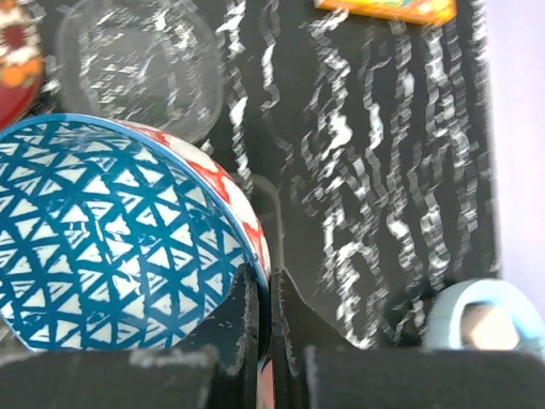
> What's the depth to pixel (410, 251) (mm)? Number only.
518
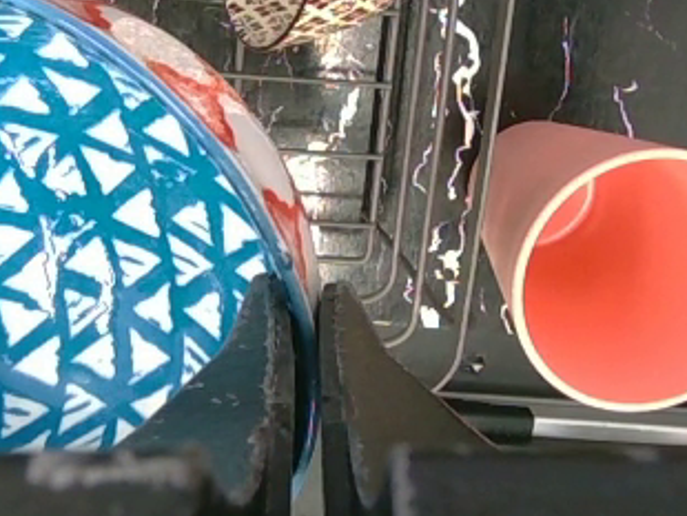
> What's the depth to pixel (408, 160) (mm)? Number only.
386
